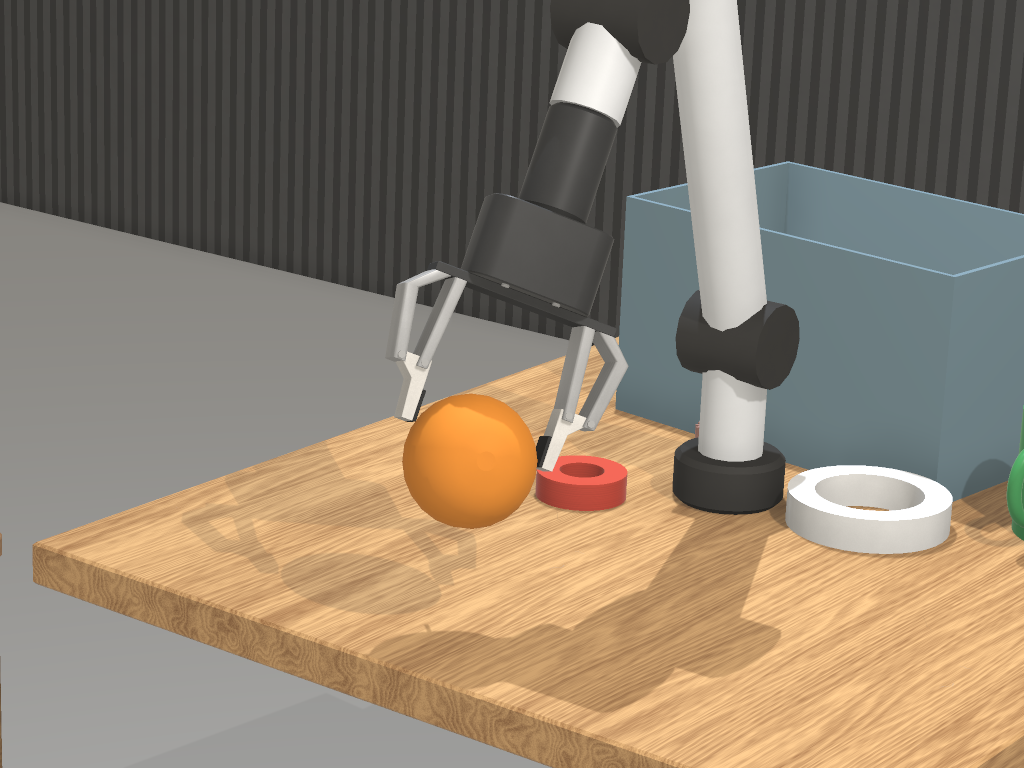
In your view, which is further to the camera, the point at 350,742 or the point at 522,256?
the point at 350,742

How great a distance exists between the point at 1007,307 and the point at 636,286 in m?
0.296

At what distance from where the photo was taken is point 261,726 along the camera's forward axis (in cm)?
352.5

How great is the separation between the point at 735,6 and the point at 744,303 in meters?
0.214

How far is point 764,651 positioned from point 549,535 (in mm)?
230

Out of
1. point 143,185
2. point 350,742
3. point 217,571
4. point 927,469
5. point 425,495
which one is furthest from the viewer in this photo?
point 143,185

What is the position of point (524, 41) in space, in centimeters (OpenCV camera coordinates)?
(2.4, -65.0, 518.5)

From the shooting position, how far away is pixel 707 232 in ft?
6.041

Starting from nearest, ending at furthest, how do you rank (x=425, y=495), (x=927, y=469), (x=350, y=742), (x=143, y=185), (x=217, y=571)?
(x=425, y=495) → (x=217, y=571) → (x=927, y=469) → (x=350, y=742) → (x=143, y=185)

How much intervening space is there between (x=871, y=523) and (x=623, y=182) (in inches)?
130.52

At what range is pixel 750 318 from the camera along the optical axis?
1872 mm

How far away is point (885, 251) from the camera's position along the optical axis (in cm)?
216.3

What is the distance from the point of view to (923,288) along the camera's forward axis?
190.4 cm

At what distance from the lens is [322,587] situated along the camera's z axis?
68.73 inches

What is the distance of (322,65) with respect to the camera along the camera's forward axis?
18.044 feet

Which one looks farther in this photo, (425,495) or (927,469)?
(927,469)

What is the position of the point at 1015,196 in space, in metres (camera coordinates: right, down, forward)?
(0.855, -0.318, 4.638)

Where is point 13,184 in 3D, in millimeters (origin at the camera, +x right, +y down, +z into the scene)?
(-1117, -447, 6121)

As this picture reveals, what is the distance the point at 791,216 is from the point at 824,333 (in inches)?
10.59

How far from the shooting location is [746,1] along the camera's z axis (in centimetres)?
487.2

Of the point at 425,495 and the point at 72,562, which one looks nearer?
the point at 425,495

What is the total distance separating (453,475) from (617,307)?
3.583 m

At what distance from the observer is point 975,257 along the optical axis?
2105mm
